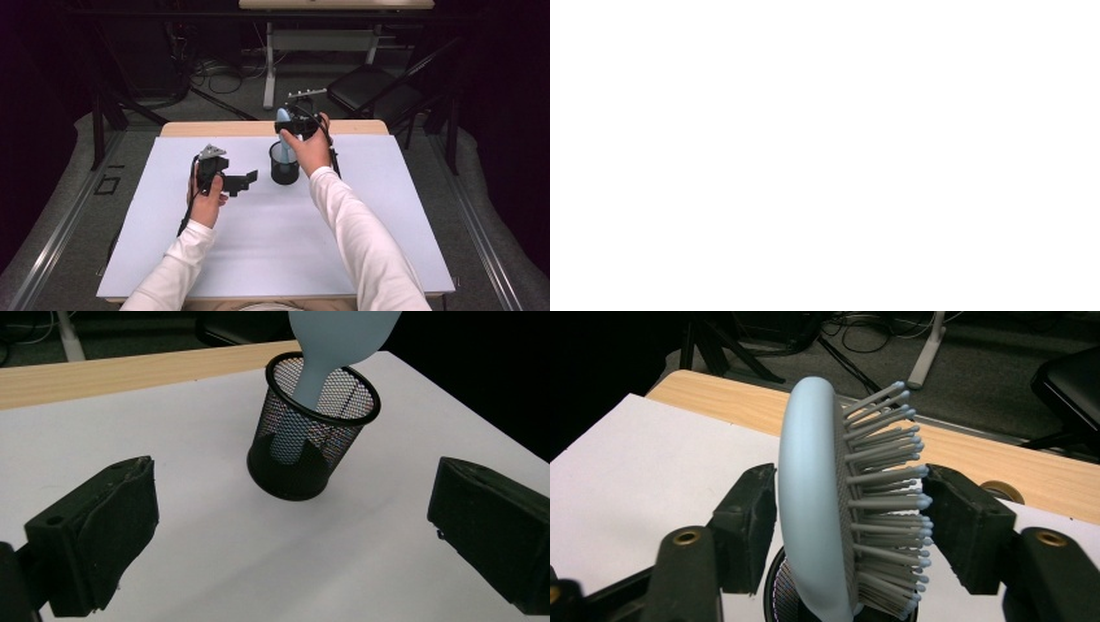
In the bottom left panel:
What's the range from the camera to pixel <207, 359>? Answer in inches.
16.3 inches

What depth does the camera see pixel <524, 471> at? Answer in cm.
38.2 centimetres

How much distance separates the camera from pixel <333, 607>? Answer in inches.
8.0 inches

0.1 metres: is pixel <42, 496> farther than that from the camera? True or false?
true

